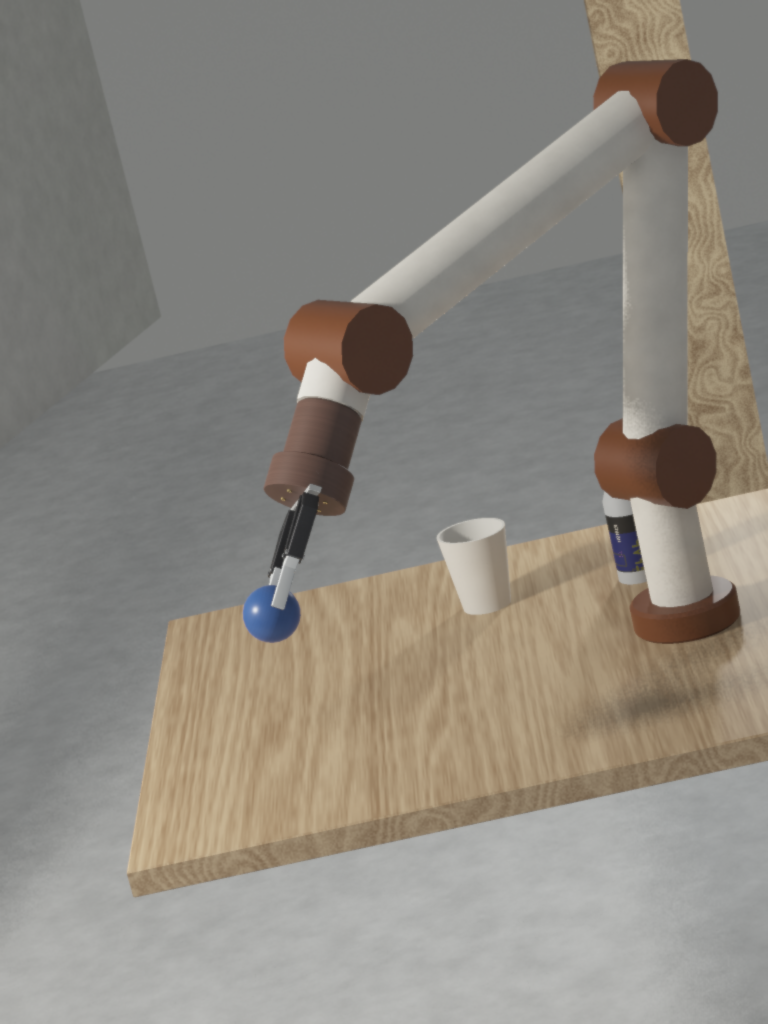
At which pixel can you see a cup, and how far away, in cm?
(478, 563), 312.5 cm

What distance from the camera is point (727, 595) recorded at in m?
2.934

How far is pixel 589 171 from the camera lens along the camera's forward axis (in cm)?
279.1

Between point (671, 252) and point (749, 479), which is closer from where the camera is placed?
point (671, 252)

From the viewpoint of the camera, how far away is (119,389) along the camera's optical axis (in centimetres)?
739.1

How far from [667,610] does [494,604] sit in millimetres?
284

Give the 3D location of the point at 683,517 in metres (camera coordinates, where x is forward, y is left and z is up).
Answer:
(2.907, -0.325, -0.006)

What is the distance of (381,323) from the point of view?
2.672 metres

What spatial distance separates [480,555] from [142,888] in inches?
25.62

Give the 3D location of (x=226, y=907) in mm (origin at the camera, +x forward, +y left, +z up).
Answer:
(4064, 239, -600)

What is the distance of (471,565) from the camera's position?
3126 millimetres

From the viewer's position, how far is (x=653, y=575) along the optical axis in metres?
2.936

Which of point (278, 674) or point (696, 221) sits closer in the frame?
point (278, 674)

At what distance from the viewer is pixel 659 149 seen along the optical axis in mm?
2838

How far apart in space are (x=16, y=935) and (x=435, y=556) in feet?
5.085

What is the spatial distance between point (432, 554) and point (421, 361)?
1.575 m

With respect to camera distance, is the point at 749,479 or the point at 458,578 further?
the point at 749,479

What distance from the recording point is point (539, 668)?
294.9cm
